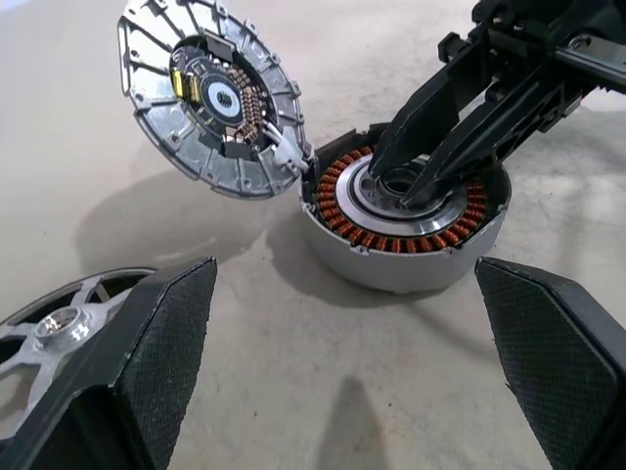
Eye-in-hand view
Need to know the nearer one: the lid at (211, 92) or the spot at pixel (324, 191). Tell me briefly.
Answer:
Going with the lid at (211, 92).
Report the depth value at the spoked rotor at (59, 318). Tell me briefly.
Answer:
13 centimetres.
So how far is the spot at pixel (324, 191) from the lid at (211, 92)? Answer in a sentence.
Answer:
They're about 6 centimetres apart.
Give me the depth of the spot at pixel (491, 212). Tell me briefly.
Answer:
Estimated at 16 centimetres.
